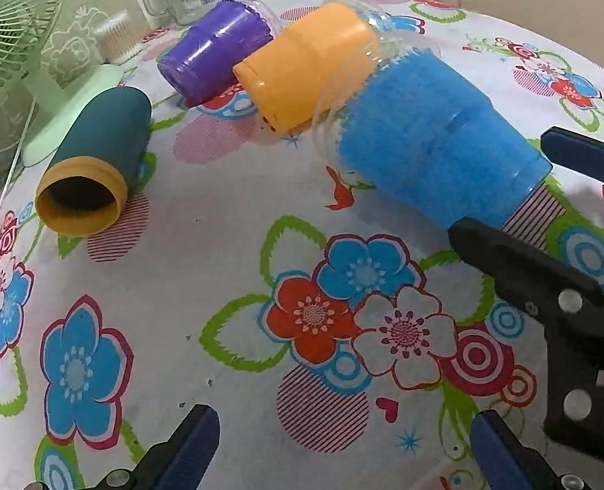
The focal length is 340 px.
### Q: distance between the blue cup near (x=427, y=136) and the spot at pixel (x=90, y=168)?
17 centimeters

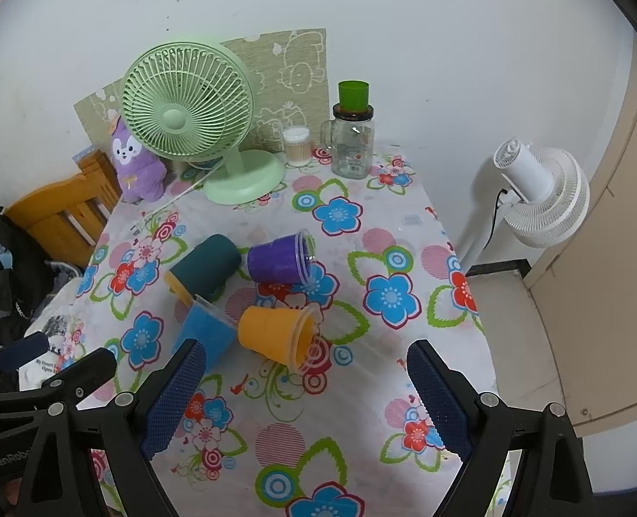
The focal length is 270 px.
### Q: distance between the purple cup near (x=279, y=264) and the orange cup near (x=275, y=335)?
10 centimeters

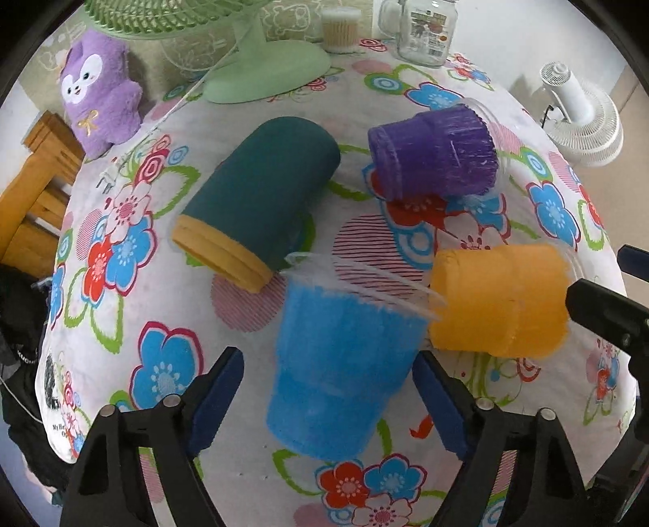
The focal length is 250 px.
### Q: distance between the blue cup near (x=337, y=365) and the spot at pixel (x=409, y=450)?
10 centimeters

